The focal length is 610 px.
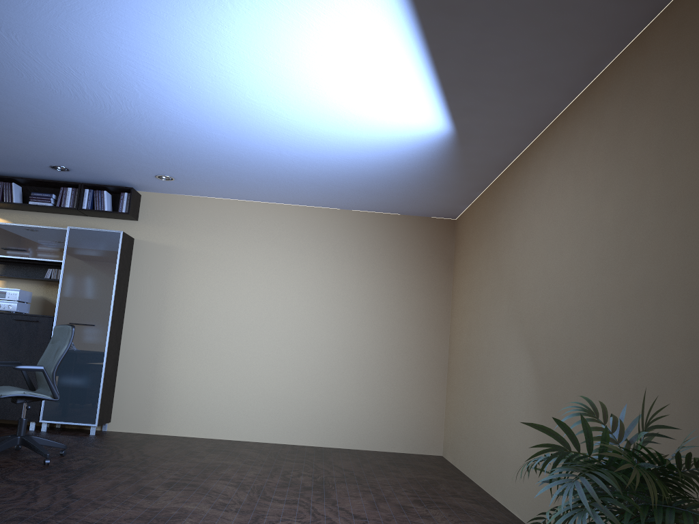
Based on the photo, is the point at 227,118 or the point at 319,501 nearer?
the point at 319,501

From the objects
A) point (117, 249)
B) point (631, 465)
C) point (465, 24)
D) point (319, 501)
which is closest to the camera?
point (631, 465)

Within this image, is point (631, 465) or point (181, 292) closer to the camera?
point (631, 465)

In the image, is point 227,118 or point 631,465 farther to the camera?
point 227,118

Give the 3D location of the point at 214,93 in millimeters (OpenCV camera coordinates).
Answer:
(-1036, -1408, 4626)

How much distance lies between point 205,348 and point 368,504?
11.8ft

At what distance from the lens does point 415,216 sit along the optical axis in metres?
7.92

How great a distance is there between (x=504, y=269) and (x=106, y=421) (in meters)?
4.98

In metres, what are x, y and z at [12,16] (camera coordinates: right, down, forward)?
(-2.08, -1.61, 3.73)

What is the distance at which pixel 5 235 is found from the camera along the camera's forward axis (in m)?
7.31

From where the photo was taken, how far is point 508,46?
3613 mm

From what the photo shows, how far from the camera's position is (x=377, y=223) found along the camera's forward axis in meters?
7.89

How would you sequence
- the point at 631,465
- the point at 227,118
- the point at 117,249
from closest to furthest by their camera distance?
1. the point at 631,465
2. the point at 227,118
3. the point at 117,249

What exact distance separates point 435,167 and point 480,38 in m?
2.40

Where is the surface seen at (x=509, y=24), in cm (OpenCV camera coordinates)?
(90, -142, 339)

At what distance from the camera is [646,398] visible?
299 centimetres

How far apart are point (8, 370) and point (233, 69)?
16.0ft

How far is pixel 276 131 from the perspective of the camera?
5.31 meters

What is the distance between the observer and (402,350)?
7689 mm

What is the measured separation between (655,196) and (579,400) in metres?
1.36

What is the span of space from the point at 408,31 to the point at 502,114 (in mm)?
1348

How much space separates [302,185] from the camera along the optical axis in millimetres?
6925

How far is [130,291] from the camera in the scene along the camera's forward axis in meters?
7.62
